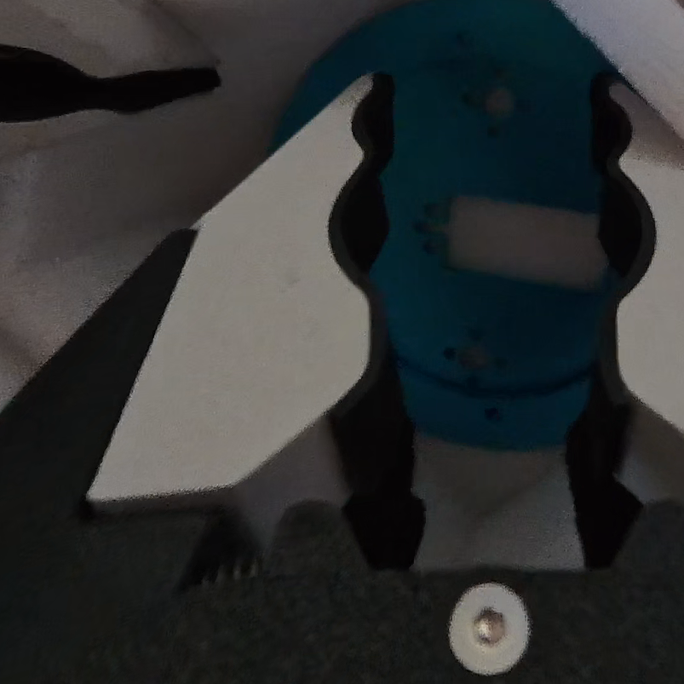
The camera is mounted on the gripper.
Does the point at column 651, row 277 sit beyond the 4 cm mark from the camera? yes
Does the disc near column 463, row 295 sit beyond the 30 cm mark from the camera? no
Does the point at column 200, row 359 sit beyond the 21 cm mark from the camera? no
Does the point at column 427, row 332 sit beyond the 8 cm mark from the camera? yes
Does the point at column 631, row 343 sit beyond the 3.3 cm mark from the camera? yes
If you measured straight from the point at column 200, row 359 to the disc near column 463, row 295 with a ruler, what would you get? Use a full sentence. The 3D distance between the point at column 200, row 359 and the disc near column 463, row 295 comes to 0.112 m.
